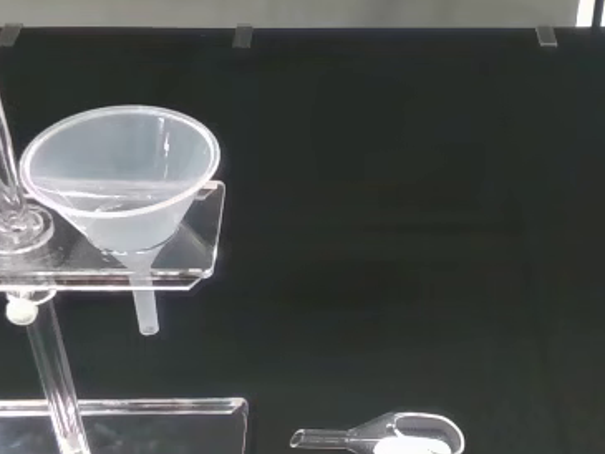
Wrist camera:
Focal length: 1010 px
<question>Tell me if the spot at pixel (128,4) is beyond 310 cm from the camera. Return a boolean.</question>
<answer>false</answer>
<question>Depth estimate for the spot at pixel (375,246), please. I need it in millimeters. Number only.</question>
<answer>774</answer>
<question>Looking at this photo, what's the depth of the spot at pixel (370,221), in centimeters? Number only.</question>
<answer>80</answer>
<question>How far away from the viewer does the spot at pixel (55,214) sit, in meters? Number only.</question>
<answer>0.51</answer>
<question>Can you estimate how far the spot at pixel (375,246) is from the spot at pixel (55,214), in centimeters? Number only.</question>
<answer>32</answer>
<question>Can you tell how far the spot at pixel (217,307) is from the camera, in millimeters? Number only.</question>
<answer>723</answer>
